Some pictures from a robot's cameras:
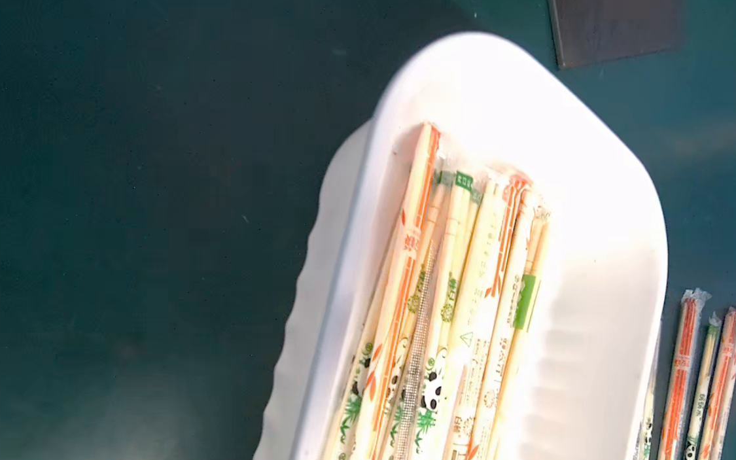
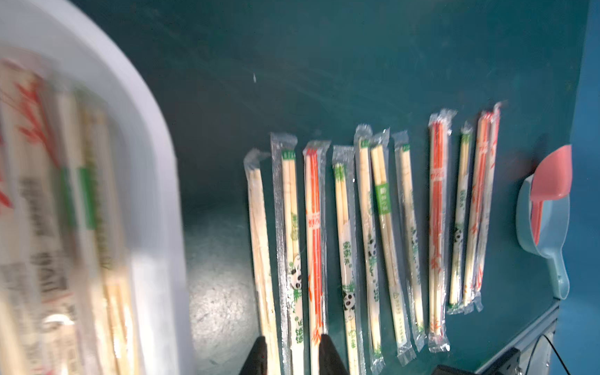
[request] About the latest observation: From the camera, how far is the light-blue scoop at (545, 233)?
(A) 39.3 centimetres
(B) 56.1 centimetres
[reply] (A)
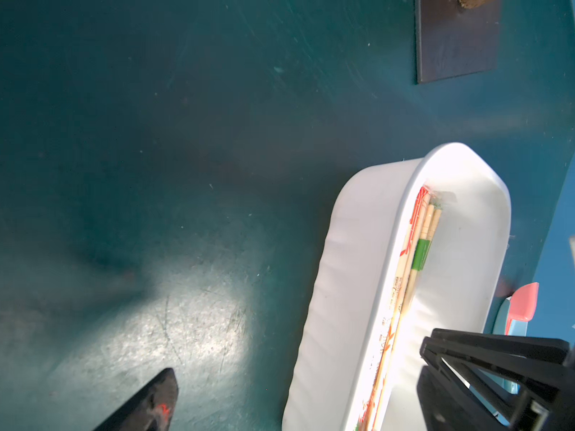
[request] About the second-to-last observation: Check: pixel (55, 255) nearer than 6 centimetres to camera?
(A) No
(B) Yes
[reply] (A)
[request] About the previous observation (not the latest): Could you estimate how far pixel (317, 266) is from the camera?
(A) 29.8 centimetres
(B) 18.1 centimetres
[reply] (B)
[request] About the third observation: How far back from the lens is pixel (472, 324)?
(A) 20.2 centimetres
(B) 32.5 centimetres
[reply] (A)
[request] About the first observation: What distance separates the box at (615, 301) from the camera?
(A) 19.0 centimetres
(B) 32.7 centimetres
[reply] (A)
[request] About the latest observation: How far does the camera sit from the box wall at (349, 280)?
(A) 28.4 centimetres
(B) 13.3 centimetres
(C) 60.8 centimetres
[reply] (B)
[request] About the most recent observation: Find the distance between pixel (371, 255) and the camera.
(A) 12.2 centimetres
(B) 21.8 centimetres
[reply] (A)
